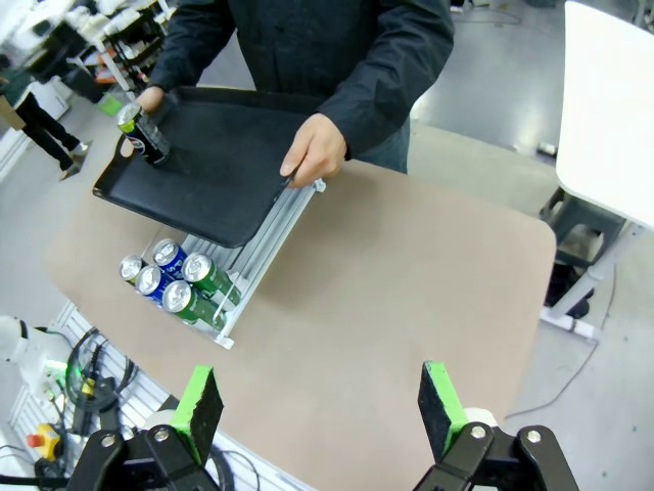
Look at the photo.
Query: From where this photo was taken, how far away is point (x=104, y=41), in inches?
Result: approx. 80.8 inches
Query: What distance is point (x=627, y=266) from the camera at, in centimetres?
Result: approx. 121.6 centimetres
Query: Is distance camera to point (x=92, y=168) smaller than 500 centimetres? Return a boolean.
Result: true
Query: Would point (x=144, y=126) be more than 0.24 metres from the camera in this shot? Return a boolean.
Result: true
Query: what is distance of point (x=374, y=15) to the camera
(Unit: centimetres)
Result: approx. 54.7 centimetres
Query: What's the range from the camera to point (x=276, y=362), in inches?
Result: approx. 25.5 inches
